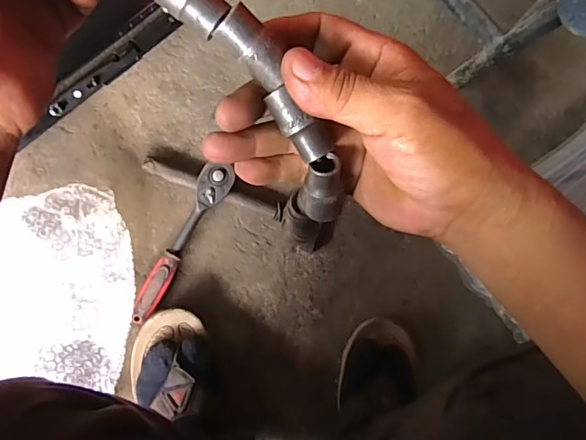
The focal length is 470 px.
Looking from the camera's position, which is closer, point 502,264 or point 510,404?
point 502,264

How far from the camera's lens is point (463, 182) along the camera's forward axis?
0.210 metres

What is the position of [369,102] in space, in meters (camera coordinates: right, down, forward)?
(0.034, -0.051, 0.206)

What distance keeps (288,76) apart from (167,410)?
49.7 cm

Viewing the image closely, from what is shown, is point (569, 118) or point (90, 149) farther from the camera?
point (569, 118)

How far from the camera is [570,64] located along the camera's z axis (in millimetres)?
748

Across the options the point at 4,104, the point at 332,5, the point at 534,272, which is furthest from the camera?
the point at 332,5

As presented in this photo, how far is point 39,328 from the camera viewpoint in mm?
566

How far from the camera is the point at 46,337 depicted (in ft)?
1.887

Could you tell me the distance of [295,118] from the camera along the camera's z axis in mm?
225

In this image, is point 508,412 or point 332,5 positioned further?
point 332,5

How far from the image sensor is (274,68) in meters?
0.217

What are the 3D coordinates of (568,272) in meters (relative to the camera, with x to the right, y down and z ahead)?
(0.129, 0.024, 0.219)

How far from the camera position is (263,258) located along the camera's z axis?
26.19 inches

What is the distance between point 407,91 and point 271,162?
0.261ft

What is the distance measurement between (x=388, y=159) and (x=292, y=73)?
0.191 ft

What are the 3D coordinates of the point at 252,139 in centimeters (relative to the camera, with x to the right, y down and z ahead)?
(-2.0, -4.0, 23.6)

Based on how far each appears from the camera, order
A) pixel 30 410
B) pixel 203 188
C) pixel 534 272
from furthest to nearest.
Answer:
pixel 203 188
pixel 30 410
pixel 534 272

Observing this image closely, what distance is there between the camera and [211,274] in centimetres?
65.5

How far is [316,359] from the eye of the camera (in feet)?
2.222

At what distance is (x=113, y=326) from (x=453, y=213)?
51.8 cm

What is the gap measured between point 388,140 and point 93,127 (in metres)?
0.543

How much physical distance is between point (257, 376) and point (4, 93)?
54.5cm
